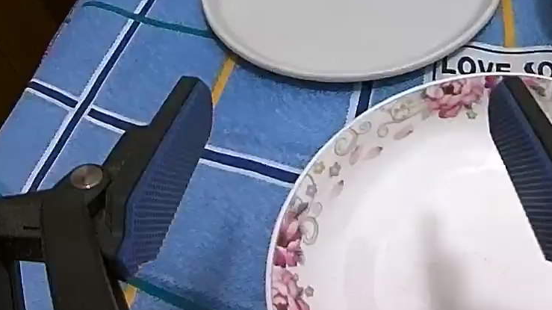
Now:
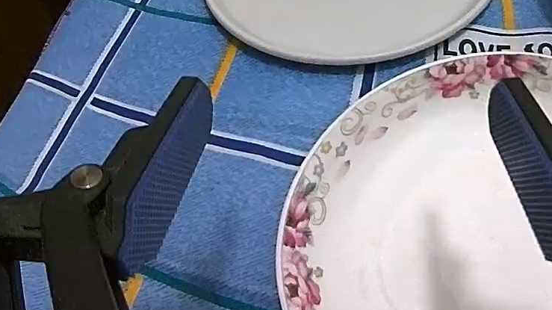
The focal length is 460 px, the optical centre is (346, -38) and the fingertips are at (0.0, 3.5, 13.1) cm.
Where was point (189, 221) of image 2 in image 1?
[184, 236]
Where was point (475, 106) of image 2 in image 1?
[472, 125]
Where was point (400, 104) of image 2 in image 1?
[396, 125]
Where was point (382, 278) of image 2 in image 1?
[374, 297]
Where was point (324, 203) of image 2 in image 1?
[316, 222]
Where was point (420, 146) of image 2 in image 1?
[415, 166]
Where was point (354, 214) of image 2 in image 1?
[347, 233]
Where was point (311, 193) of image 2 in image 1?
[303, 213]
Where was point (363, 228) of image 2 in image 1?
[356, 248]
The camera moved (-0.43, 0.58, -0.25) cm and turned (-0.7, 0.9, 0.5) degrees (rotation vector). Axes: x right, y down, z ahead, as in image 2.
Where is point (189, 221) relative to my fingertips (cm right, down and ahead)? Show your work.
In image 1: (184, 236)
Lens distortion: too large to triangulate
Depth by eye ≈ 17.5 cm
Right of the camera ≈ -7.1 cm
Down from the camera ≈ 11.7 cm
Offset = (right, down, depth) - fingertips = (-7.1, 11.7, 17.5) - (0.0, 3.5, 13.1) = (-7.1, 8.2, 4.4) cm
If I closed now, would that point be between the fingertips? no
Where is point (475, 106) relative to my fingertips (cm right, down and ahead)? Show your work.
In image 1: (472, 125)
Lens distortion: too large to triangulate
Depth by eye ≈ 20.3 cm
Right of the camera ≈ 6.0 cm
Down from the camera ≈ 6.8 cm
Offset = (right, down, depth) - fingertips = (6.0, 6.8, 20.3) - (0.0, 3.5, 13.1) = (6.0, 3.3, 7.2) cm
If I closed now, would that point be between the fingertips? no
